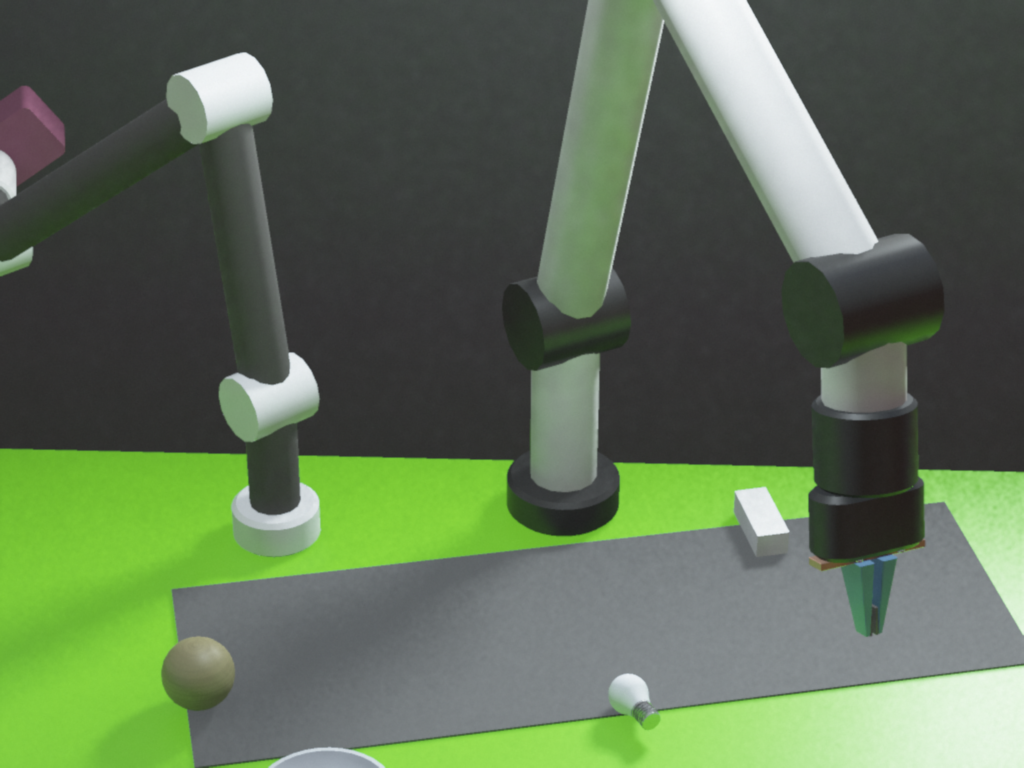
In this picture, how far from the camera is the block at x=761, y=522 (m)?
2.09
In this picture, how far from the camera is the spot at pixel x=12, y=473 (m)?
2.19
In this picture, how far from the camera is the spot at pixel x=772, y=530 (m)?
2.08
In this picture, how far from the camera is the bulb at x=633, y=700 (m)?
1.89
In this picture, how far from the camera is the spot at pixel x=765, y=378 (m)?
2.47
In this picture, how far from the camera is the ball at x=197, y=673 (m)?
1.88
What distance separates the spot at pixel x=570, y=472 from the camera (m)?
2.10
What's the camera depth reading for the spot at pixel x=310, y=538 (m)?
2.09
